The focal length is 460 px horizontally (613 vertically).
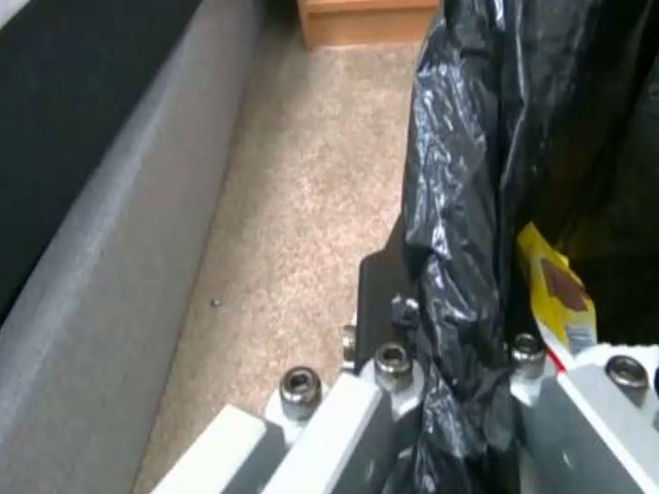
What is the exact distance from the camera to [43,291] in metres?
0.385

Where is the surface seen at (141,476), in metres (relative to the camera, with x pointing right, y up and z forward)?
(-0.199, -0.183, 0.492)

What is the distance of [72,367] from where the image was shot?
1.292 ft

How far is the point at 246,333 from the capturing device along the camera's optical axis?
1.795 feet

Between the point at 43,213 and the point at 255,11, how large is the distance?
0.530 meters

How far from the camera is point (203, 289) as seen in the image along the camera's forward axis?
0.593 metres

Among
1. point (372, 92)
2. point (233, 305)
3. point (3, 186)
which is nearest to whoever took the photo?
point (3, 186)

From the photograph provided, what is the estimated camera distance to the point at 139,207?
472 millimetres

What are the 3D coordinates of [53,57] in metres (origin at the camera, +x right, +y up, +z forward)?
(-0.220, 0.114, 0.376)

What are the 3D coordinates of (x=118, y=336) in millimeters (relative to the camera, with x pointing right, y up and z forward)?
(-202, -64, 450)

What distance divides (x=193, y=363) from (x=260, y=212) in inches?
7.25

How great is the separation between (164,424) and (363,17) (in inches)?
22.61

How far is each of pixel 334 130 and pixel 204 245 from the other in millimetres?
235

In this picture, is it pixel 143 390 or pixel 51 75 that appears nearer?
pixel 51 75

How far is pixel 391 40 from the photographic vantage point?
79.2cm

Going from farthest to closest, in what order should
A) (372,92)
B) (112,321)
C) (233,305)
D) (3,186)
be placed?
(372,92)
(233,305)
(112,321)
(3,186)

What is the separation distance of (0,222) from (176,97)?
0.228 metres

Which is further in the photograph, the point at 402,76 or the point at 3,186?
the point at 402,76

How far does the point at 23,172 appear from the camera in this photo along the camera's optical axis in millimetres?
366

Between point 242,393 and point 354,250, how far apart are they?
0.187 metres

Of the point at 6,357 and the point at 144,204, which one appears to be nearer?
the point at 6,357

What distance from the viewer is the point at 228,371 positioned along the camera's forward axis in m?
0.527

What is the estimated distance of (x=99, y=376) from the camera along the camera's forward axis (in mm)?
425
